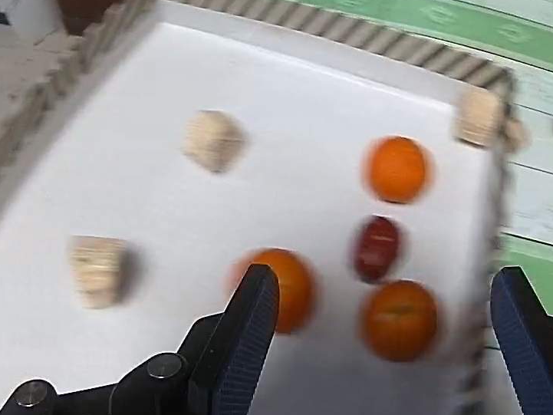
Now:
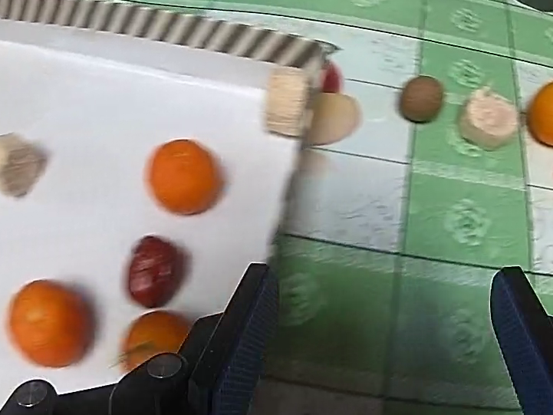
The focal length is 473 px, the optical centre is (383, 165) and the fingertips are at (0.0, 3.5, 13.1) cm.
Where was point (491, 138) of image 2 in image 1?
out of view
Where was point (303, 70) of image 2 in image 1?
[492, 91]
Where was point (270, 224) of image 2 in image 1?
[475, 218]
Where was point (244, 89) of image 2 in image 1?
[434, 102]
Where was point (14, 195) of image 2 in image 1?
[212, 171]
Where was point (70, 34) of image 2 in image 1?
[258, 28]
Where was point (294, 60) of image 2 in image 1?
[484, 82]
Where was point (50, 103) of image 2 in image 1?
[239, 90]
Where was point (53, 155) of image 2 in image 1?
[253, 138]
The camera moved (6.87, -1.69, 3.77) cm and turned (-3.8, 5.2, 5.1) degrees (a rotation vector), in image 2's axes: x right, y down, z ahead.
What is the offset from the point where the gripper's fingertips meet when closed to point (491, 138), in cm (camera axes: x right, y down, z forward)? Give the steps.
Match in image 1: out of view, so can't triangulate
Depth by eye ≈ 22.3 cm
Right of the camera = (x - centre x) * depth / focal length = (491 - 383) * 22.3 / 473 = 5.1 cm
Down from the camera = (y - centre y) * depth / focal length = (138 - 165) * 22.3 / 473 = -1.3 cm
Offset = (right, down, depth) - fingertips = (5.1, -1.3, 22.3) - (0.0, 3.5, 13.1) = (5.1, -4.8, 9.2) cm
Would closing now pinch that exact spot? no
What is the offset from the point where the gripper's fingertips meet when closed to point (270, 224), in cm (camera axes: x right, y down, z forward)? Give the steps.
Match in image 1: (475, 218)
Lens distortion: small
With the camera's turn undone = (475, 218) rotated by (3.8, -5.2, -5.1) degrees = (434, 180)
Shift in x = 434 - 270 = 164 px
Pixels from centre = 434 - 383 = 51 px
Depth = (focal length * move right - pixels from centre * move ahead) / shift = (473 * 6.87 - 51 * 3.77) / 164 = (3249.51 - 192.27) / 164 = 3057.24 / 164 = 18.6 cm
Right of the camera = (x - centre x) * depth / focal length = (270 - 383) * 18.6 / 473 = -4.4 cm
Down from the camera = (y - centre y) * depth / focal length = (224 - 165) * 18.6 / 473 = 2.3 cm
Offset = (right, down, depth) - fingertips = (-4.4, 2.3, 18.6) - (0.0, 3.5, 13.1) = (-4.4, -1.2, 5.5) cm
Would closing now pinch that exact spot? no
